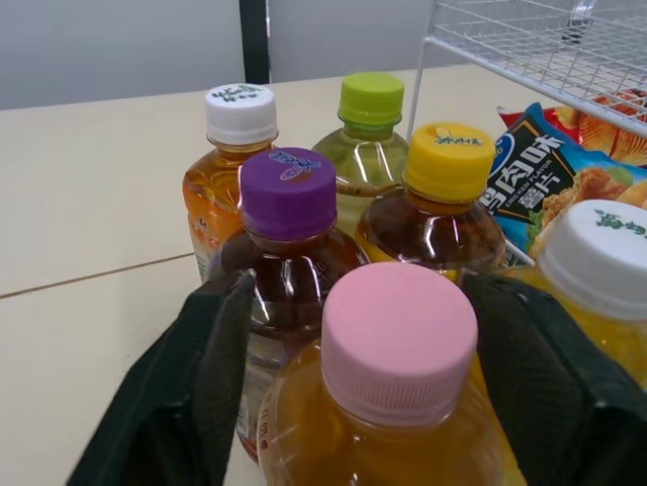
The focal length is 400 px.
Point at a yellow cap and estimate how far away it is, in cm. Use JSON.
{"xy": [450, 159], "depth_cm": 12.1}
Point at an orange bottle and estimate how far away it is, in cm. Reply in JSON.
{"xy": [241, 110], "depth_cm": 15.1}
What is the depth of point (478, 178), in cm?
12.6
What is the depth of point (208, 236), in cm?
17.8
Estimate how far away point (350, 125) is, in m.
0.181
